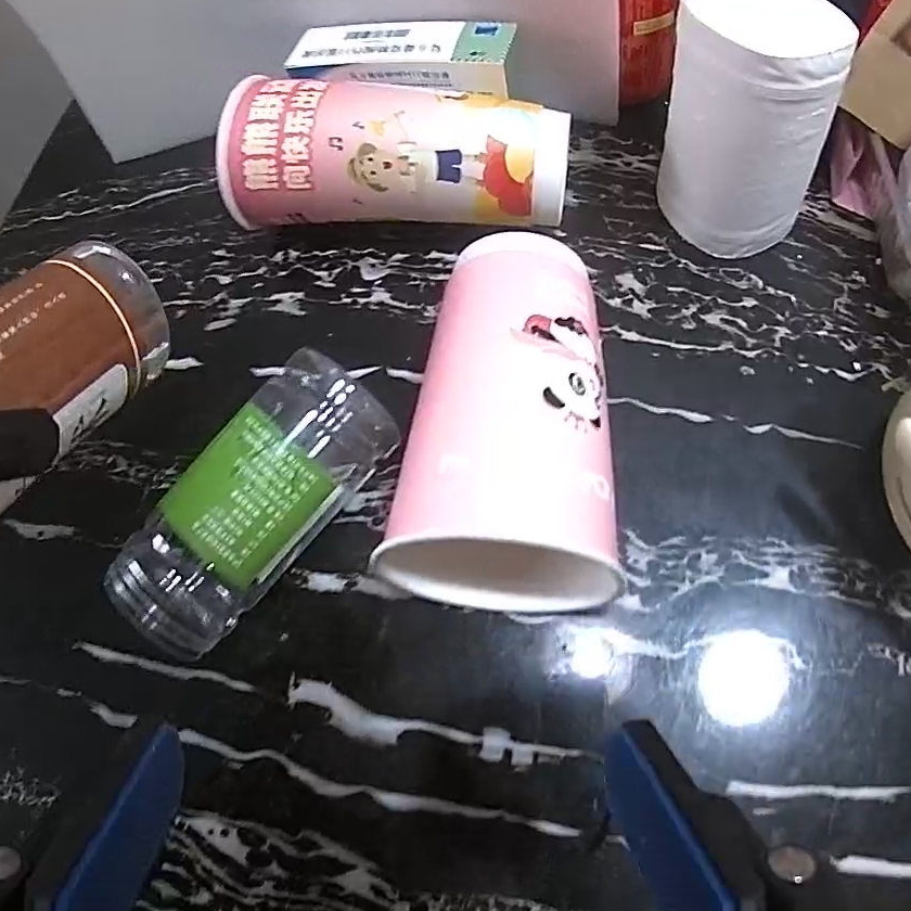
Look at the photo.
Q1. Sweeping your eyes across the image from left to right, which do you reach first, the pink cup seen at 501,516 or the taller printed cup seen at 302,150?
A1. the taller printed cup

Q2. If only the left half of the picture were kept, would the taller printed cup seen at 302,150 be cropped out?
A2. no

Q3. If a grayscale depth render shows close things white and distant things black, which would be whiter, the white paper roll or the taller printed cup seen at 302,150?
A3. the white paper roll

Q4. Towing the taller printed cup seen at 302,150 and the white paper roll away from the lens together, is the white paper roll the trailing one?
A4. yes

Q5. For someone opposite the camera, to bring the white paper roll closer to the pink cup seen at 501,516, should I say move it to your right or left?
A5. right

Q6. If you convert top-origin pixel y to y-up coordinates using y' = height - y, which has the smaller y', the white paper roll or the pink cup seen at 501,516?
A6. the pink cup

